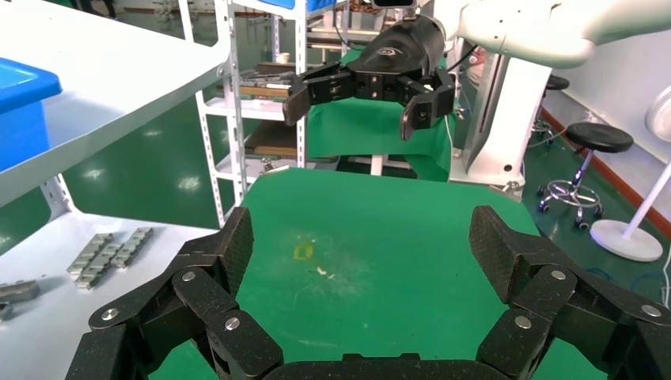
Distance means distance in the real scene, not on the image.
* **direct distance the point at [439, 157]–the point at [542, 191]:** 143.1 centimetres.
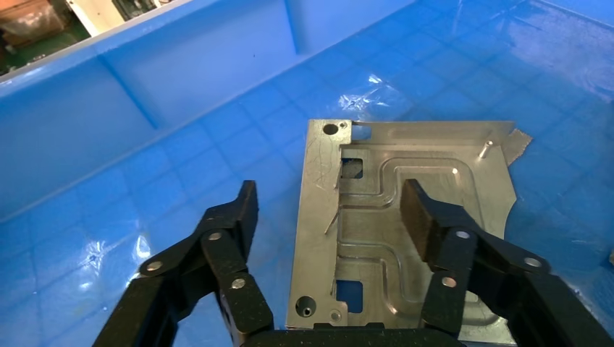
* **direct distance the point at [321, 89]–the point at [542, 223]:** 19.5 centimetres.
